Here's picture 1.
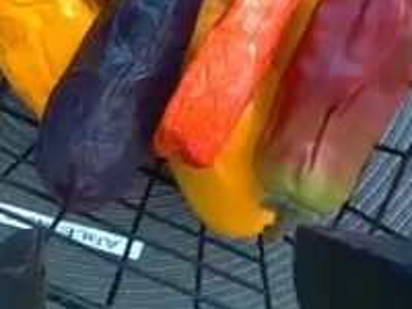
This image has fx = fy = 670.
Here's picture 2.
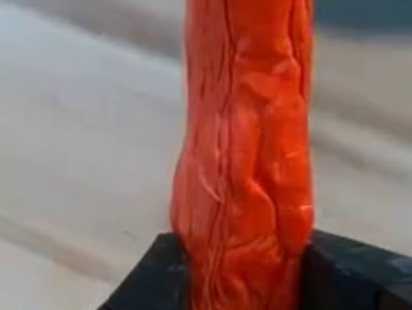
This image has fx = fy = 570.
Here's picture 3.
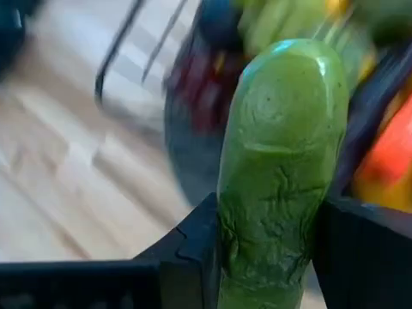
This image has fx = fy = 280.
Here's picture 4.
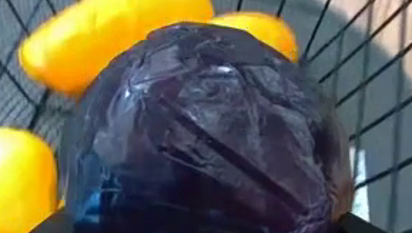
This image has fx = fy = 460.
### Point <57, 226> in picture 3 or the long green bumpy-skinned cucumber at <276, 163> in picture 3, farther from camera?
Point <57, 226> in picture 3.

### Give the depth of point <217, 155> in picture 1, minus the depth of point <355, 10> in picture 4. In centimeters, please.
-9.8 cm.

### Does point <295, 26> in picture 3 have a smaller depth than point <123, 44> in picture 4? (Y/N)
Y.

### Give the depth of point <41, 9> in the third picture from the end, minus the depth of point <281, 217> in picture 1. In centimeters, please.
-4.3 cm.

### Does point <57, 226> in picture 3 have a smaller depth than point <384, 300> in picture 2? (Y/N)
N.

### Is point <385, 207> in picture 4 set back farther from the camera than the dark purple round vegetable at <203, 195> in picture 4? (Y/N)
Y.

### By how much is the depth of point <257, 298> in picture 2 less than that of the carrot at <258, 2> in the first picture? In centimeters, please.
16.1 cm.

